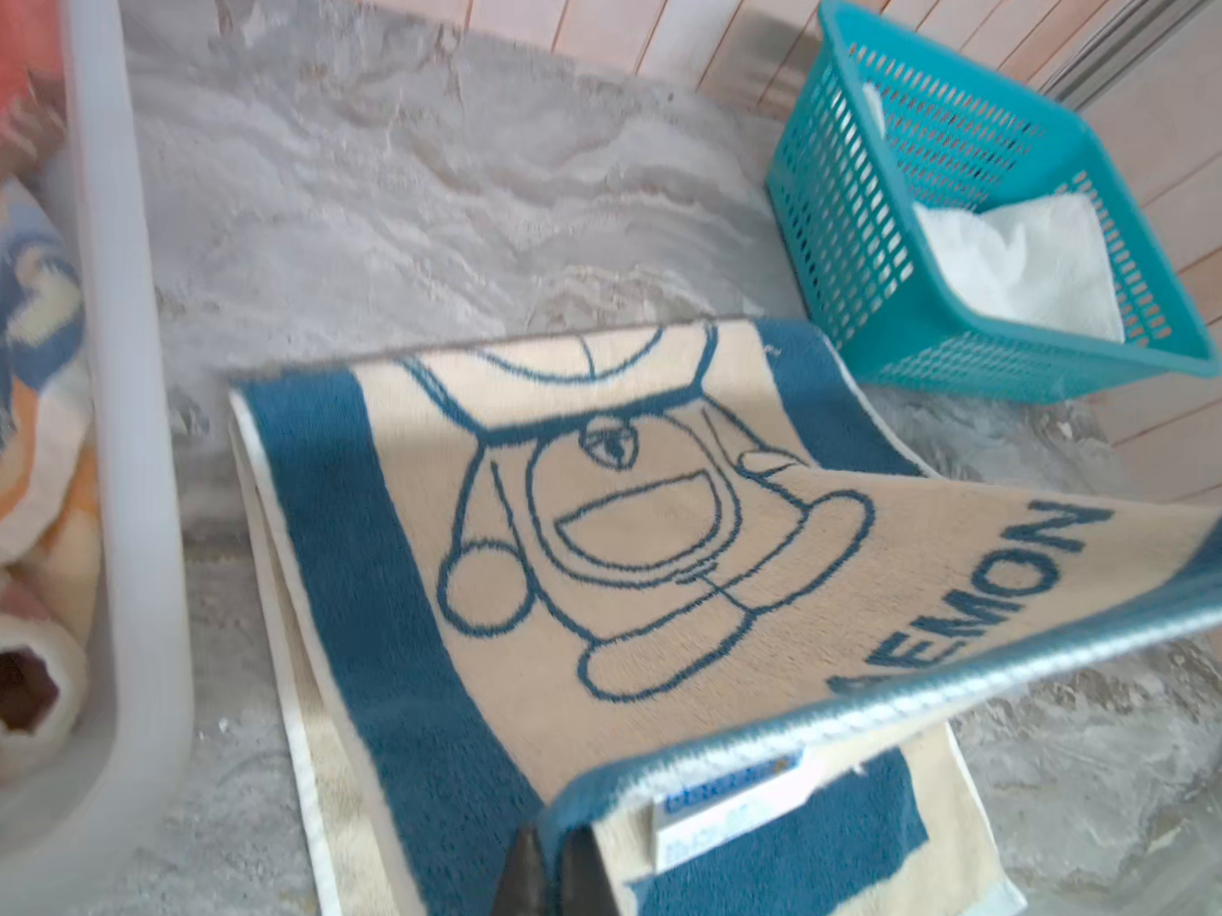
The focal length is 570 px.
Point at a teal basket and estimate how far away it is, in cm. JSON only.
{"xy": [982, 143], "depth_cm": 51.5}
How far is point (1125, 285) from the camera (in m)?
0.50
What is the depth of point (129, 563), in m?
0.14
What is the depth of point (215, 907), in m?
0.20
